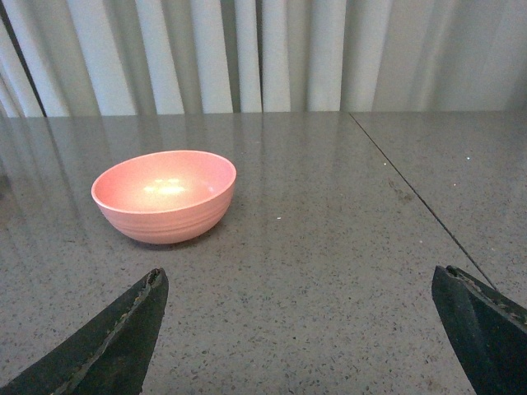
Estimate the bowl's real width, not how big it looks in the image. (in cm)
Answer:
A grasp on the bowl requires a jaw opening of about 11.9 cm.
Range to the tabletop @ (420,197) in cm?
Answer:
The distance from the camera to the tabletop comes out to 39.4 cm.
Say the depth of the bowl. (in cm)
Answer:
In this image, the depth of the bowl is roughly 37.9 cm.
